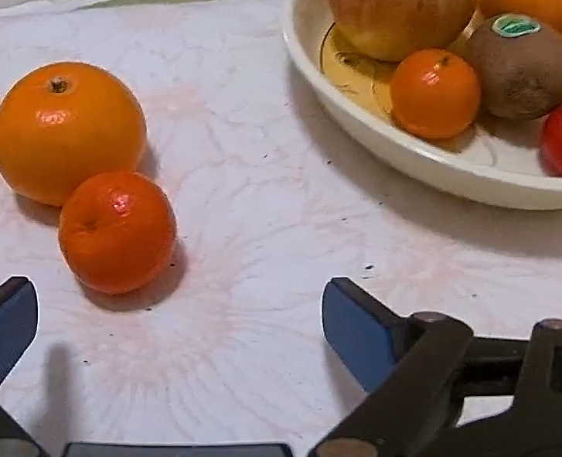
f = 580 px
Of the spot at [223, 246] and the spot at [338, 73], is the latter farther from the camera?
Yes
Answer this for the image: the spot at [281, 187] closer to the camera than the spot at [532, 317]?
No
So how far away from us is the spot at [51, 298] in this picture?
0.184 m
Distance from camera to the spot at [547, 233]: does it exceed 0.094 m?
Yes
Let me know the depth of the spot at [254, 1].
0.311 m
